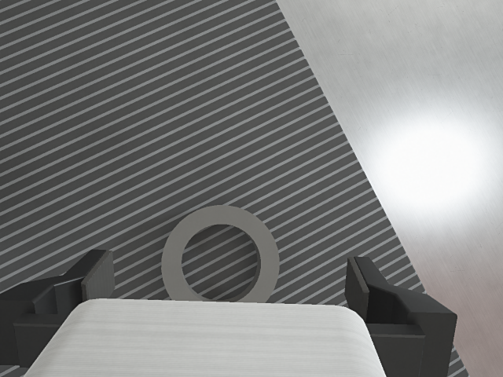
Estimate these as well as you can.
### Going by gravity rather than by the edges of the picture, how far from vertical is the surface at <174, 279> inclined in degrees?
90

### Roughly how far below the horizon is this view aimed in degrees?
81

